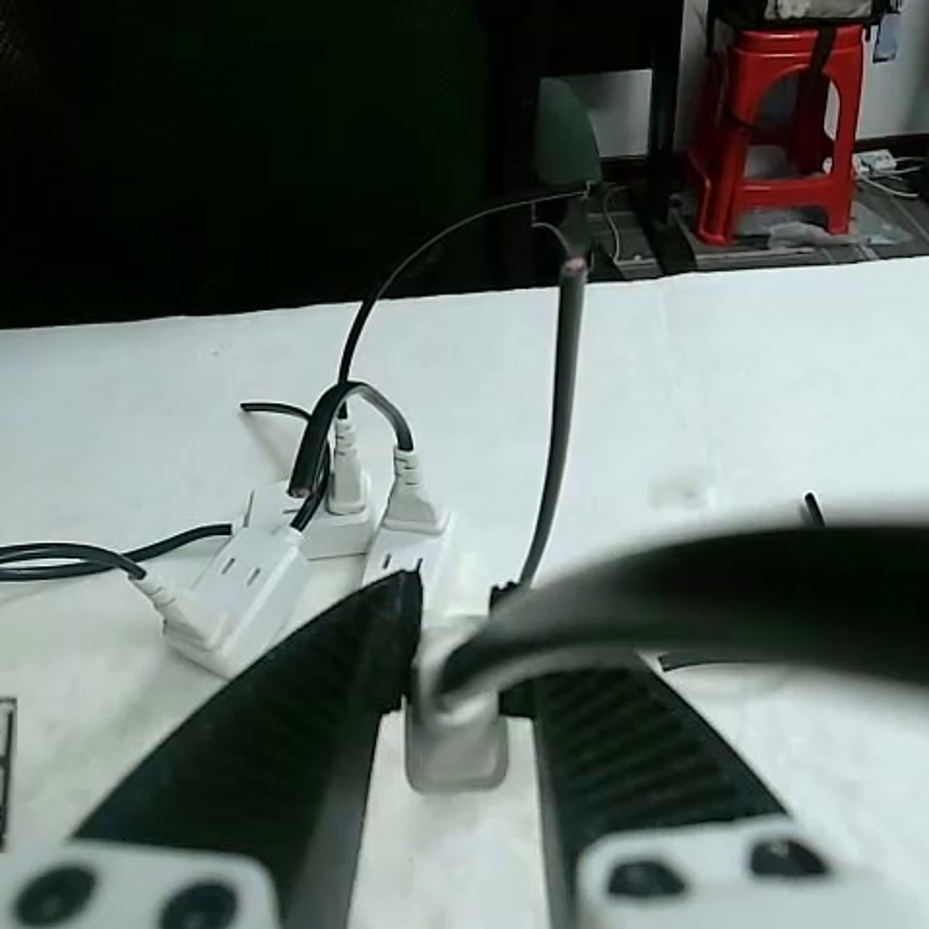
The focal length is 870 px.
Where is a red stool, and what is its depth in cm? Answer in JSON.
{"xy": [761, 59], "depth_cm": 134.7}
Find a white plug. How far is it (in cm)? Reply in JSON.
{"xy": [235, 615], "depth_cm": 29.0}
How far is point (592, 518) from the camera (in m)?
0.350
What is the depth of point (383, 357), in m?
0.441
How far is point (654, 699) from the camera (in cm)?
10.4
